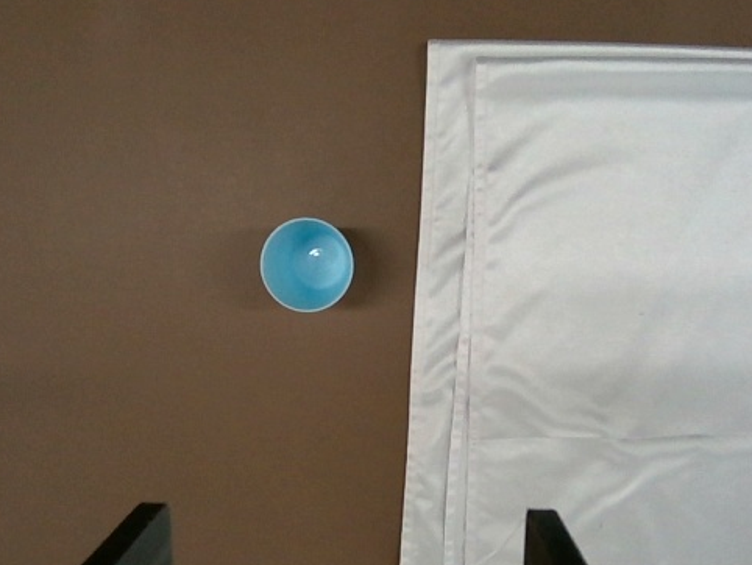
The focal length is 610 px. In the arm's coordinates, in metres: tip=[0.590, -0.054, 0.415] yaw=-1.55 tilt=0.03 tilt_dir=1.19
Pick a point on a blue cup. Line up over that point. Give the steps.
Blue cup: pixel (308, 261)
Spot straight below the gripper: (388, 339)
Gap right in the picture ~ -0.074 m
Gap up in the picture ~ 0.076 m
Picture right, in the arm's axes = (cos(yaw), sin(yaw)) = (cos(-1.55), sin(-1.55)) = (0.021, -1.000)
Picture up, in the arm's axes = (-sin(yaw), cos(yaw)) = (1.000, 0.021)
Move = gap right * picture right + gap up * picture up = -0.074 * (0.021, -1.000) + 0.076 * (1.000, 0.021) = (0.074, 0.076) m
Target = tip + move = (0.590, -0.054) + (0.074, 0.076) = (0.664, 0.022) m
Length of the move = sqrt(0.074**2 + 0.076**2) = 0.106 m
Lined up already (within 0.02 m)? 0.106 >= 0.02, so no
